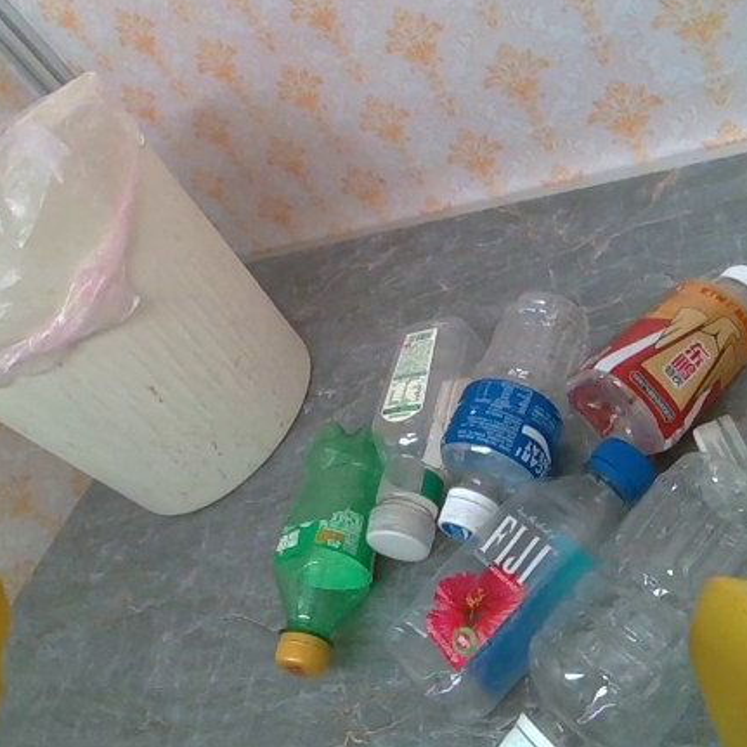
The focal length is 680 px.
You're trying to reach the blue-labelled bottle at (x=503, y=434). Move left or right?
right
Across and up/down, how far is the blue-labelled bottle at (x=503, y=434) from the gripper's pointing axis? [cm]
8.5 centimeters to the right / 13.2 centimeters down
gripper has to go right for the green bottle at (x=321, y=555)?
no
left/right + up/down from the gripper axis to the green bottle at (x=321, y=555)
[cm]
1.7 centimeters to the left / 20.9 centimeters down
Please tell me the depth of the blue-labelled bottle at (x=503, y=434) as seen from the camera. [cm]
37.7 centimeters
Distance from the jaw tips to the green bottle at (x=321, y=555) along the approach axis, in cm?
23.9 centimeters
